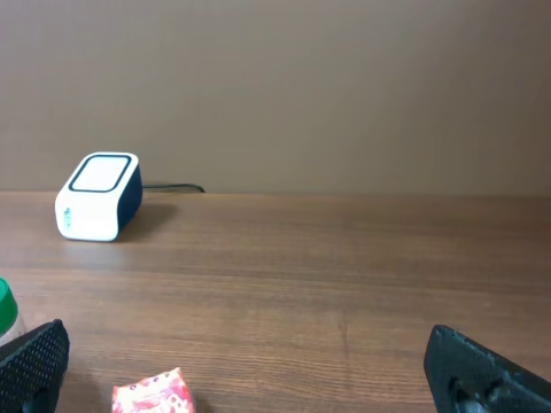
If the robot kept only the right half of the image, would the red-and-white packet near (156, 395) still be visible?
No
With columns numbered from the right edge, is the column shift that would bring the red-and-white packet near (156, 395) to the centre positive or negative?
Negative
